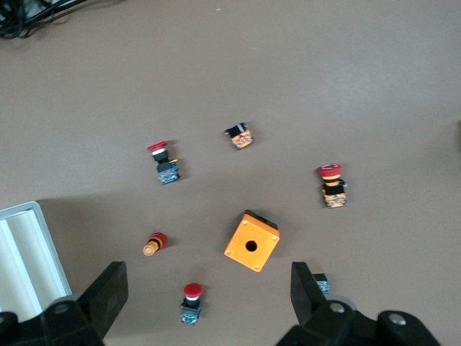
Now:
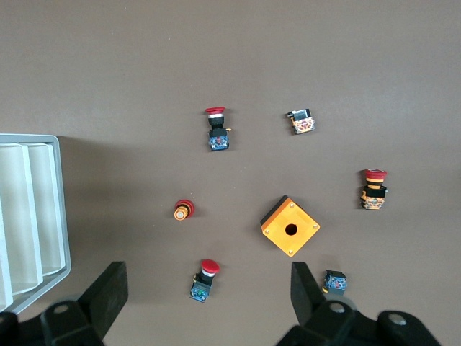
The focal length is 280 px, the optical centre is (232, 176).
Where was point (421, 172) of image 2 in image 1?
[383, 156]
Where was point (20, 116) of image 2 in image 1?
[4, 190]
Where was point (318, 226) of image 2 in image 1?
[277, 238]
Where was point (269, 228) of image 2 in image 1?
[229, 248]
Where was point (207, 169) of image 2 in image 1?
[168, 201]
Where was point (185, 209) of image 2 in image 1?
[154, 243]
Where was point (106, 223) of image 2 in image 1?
[96, 267]
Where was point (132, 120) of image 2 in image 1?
[92, 172]
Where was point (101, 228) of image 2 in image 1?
[93, 271]
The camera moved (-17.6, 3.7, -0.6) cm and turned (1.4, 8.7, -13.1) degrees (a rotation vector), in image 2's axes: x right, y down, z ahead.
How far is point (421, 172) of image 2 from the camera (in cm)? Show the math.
In image 1: (383, 156)
Lens distortion: small
With the camera's turn undone = (383, 156) rotated by (-1.4, -8.7, 13.1) degrees = (332, 192)
Shift in x = 332 − 421 = -89 px
Pixels from centre = 332 − 232 = 100 px
Depth = (focal length × move right − pixels from centre × move ahead) ÷ shift = (280 × (-17.6) − 100 × (-0.6)) ÷ (-89) = (-4928 − (-60)) ÷ (-89) = -4868 ÷ (-89) = 54.7 cm
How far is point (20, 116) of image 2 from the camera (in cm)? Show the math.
In image 1: (4, 190)
Lens distortion: small
With the camera's turn undone = (4, 190) rotated by (-1.4, -8.7, 13.1) degrees = (-74, 134)
Shift in x = -74 − 20 = -94 px
Pixels from centre = -74 − 232 = -306 px
Depth = (focal length × move right − pixels from centre × move ahead) ÷ shift = (280 × (-17.6) − (-306) × (-0.6)) ÷ (-94) = (-4928 − 183.6) ÷ (-94) = -5111.6 ÷ (-94) = 54.4 cm
